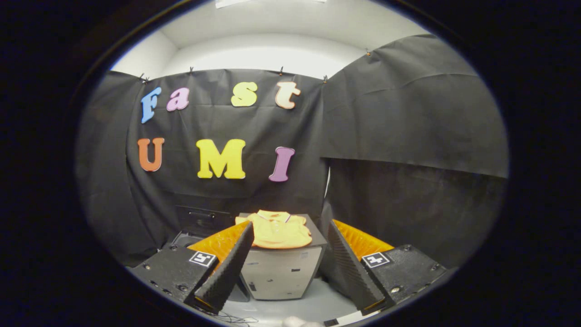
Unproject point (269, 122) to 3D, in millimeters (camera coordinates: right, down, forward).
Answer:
(-183, -359, 1026)

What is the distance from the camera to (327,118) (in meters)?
1.044

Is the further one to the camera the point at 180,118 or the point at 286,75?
the point at 286,75

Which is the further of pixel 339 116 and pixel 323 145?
pixel 323 145

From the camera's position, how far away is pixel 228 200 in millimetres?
1002

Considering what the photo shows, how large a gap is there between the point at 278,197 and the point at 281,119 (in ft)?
2.253

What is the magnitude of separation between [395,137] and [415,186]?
0.840ft

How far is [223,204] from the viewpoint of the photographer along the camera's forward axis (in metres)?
0.989

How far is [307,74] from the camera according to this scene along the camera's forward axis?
3.475ft

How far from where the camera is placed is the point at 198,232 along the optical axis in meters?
0.663

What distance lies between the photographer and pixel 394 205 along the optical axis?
54.6 cm

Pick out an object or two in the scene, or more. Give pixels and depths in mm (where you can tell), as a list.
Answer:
- grey box-like stand (280,272): 472 mm
- folded yellow shirt (277,230)
- thin cable (236,319)
- pale floor (313,306)
- dark washing machine (199,222): 665 mm

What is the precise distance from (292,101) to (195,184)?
1053 mm

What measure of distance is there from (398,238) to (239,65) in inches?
68.68

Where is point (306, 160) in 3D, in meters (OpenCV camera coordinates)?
(0.087, -0.038, 1.114)

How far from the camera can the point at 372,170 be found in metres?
0.711

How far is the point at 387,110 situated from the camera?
52.5cm
